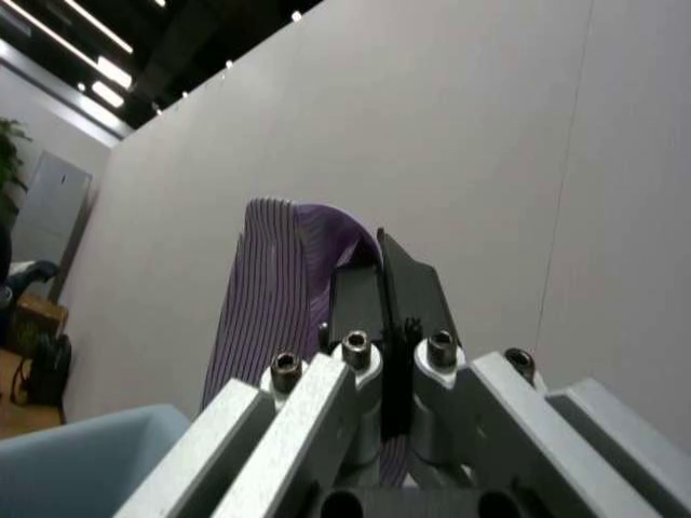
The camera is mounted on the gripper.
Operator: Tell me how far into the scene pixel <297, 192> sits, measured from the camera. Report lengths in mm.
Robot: 1237 millimeters, roughly.
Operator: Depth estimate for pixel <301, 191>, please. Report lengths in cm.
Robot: I'd estimate 121.9 centimeters.
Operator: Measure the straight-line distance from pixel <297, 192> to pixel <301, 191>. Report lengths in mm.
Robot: Estimated: 25 millimeters.
